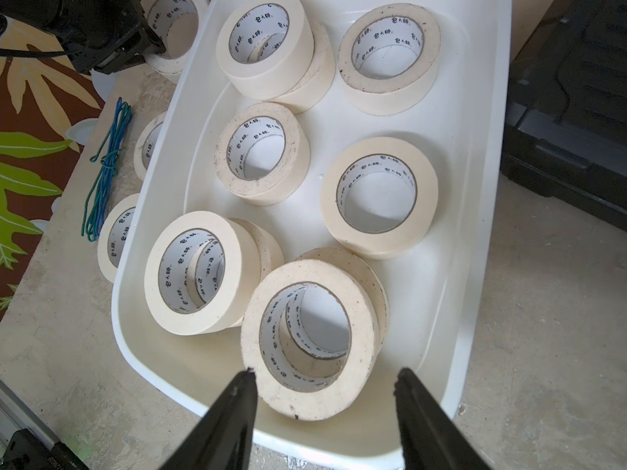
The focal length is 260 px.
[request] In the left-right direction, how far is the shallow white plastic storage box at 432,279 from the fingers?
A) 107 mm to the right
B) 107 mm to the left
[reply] A) 107 mm to the right
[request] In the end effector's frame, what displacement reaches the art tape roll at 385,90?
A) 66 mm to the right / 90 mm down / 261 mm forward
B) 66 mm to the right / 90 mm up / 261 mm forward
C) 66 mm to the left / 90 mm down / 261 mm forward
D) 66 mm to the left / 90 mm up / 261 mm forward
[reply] B) 66 mm to the right / 90 mm up / 261 mm forward
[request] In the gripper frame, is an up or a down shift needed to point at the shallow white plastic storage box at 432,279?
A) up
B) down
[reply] B) down
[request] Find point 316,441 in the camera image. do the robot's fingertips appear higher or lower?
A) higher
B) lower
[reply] A) higher
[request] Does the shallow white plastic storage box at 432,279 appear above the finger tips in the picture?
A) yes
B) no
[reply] A) yes
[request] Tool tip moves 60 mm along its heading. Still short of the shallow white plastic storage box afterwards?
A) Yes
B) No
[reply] A) Yes
